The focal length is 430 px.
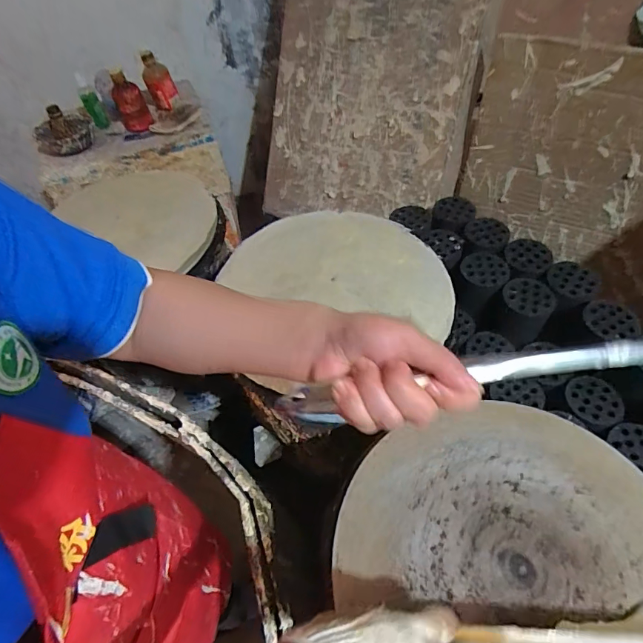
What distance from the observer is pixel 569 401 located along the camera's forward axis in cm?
82.1

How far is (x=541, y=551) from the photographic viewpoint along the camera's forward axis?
1.486 feet

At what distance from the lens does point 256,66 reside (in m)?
1.57

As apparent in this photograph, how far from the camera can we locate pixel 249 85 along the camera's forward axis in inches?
63.98

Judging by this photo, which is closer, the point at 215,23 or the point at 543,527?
the point at 543,527

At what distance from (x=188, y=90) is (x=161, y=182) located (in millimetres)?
506

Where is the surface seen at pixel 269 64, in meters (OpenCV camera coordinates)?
(-0.195, -0.959, 1.589)

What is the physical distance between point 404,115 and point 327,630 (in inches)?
46.42

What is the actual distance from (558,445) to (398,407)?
0.36 metres

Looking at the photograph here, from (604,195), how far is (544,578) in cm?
107.6

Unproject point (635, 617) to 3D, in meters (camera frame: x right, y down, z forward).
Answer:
(0.304, 0.286, 0.412)

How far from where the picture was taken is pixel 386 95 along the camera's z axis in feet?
3.87

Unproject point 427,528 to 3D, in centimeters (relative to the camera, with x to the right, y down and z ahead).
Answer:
(11.9, 23.3, 47.8)

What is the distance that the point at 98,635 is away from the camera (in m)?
0.37

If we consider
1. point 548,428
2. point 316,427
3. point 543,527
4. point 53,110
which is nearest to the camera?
point 543,527

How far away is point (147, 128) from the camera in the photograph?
1084mm

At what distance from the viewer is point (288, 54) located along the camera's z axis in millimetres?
1342

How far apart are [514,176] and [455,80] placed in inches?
13.14

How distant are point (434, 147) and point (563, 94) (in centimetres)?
31.6

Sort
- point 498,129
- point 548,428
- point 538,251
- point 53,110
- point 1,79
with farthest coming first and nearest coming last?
point 1,79, point 498,129, point 53,110, point 538,251, point 548,428

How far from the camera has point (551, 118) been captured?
1092mm

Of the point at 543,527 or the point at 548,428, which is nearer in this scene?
the point at 543,527

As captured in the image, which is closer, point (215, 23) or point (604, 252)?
point (604, 252)
